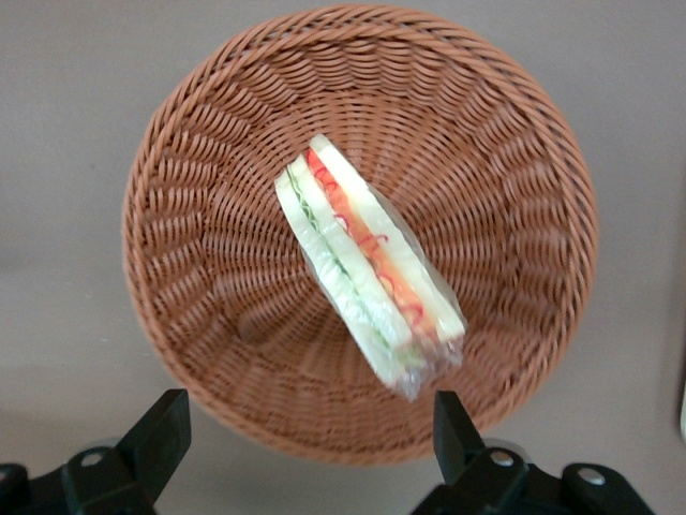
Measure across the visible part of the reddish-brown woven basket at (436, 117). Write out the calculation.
Physical size ≈ 28.2 cm
Edges: (123, 234), (595, 234)
Size in the image = 595 - 123 = 472 px
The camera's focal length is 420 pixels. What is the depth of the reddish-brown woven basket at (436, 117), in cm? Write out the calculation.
Distance from the camera = focal length · physical size / size in the image = 420 · 28.2 / 472 = 25.1 cm
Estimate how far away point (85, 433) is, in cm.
36.2
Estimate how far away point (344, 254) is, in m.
0.20
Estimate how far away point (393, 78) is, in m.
0.25
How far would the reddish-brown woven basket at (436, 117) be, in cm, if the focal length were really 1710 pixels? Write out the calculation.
Distance from the camera = focal length · physical size / size in the image = 1710 · 28.2 / 472 = 102.2 cm
